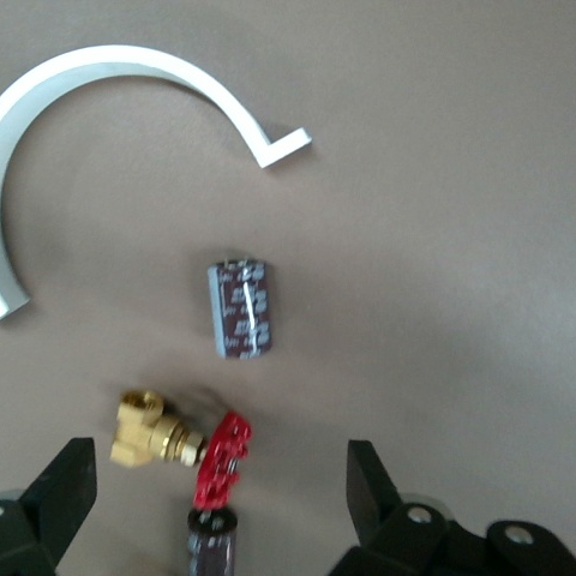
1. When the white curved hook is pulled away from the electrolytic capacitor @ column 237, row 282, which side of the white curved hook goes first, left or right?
Left
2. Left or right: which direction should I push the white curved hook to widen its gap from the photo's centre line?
Left
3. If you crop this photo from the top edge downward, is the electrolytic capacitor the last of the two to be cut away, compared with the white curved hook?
Yes
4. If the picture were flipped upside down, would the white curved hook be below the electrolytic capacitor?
Yes
